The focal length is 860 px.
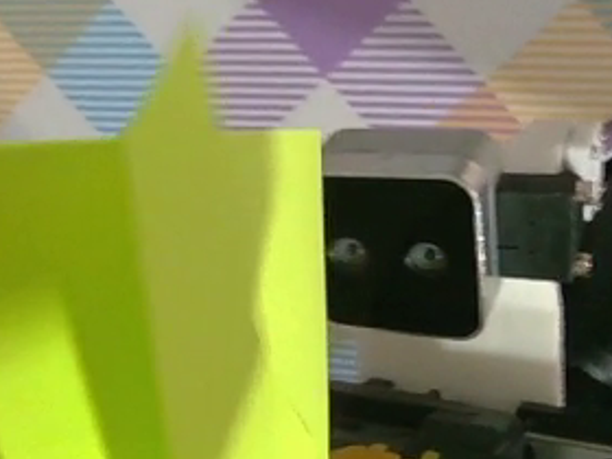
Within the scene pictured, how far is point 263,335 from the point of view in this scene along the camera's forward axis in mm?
121

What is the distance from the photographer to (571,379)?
25.3 centimetres

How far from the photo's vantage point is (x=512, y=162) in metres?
0.19

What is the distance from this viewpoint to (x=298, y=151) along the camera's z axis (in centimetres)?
12.8

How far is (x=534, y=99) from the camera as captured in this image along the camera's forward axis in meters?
0.69

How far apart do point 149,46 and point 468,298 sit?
600 millimetres

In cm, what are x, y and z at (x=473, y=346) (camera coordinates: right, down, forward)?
(4.1, 2.9, 21.3)

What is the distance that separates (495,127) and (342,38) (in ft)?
0.46

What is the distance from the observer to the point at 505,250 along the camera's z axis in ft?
0.63

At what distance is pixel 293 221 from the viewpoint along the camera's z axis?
128mm

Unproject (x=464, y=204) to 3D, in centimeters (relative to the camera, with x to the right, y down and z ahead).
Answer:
(3.2, -0.5, 17.9)

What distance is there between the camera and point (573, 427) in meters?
0.20

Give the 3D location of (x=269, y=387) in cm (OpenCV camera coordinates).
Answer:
(-0.5, 2.3, 12.3)

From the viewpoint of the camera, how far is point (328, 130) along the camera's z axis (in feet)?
2.36
